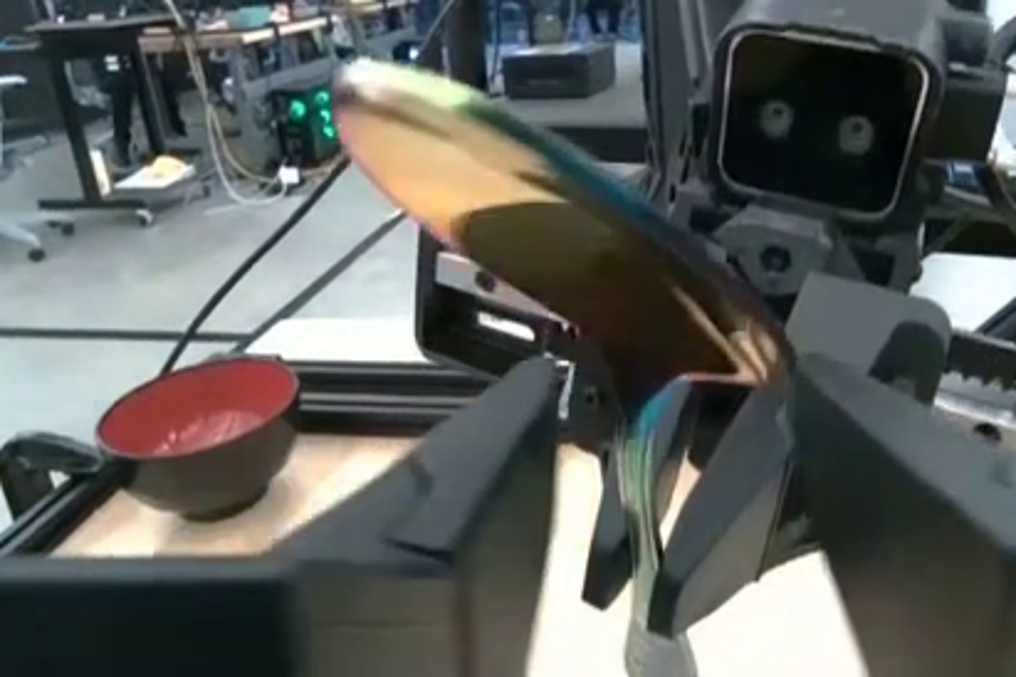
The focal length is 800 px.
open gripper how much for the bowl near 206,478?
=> 110mm
